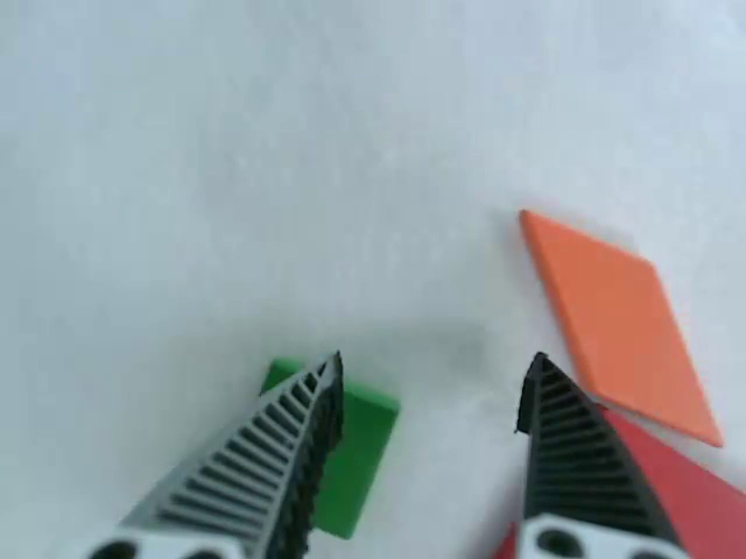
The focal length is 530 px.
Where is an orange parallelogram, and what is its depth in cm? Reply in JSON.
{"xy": [611, 333], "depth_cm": 13.1}
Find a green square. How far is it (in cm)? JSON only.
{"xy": [356, 448], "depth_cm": 13.5}
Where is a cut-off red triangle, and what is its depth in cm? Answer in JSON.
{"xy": [699, 488], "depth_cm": 12.7}
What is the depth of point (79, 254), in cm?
14.7
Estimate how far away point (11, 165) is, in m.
0.150
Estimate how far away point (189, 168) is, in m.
0.147
